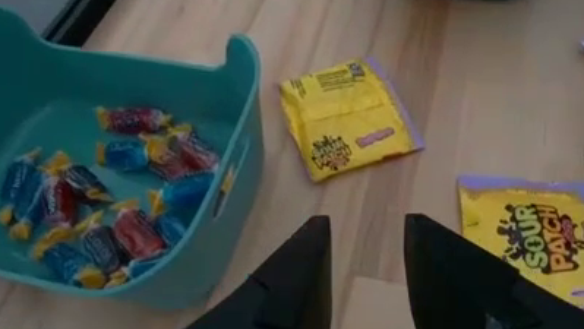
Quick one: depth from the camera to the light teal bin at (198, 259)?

212 millimeters

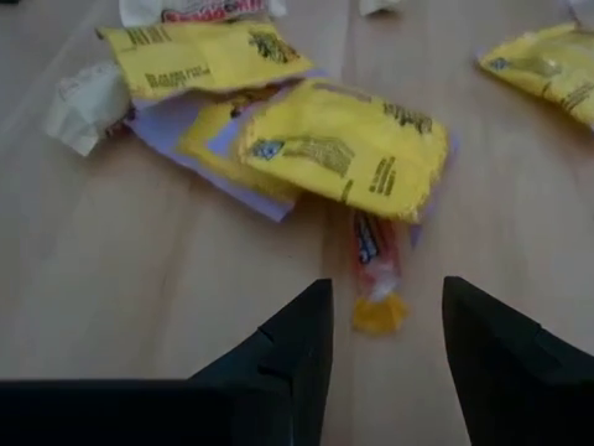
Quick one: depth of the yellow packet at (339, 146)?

136 millimeters

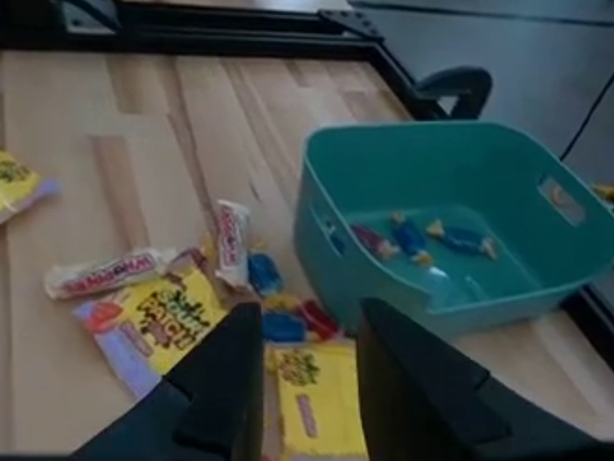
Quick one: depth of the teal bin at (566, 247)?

461 millimeters

